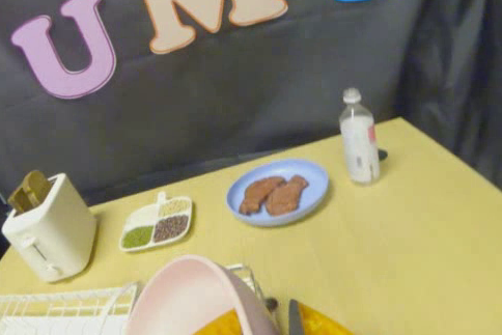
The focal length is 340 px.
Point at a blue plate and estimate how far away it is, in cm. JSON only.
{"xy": [297, 166], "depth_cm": 71.4}
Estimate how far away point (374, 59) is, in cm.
80.3
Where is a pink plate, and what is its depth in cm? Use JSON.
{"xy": [159, 327], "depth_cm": 21.3}
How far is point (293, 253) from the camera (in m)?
0.523
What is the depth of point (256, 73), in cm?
83.1
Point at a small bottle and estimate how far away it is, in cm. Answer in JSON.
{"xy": [357, 117], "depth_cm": 56.2}
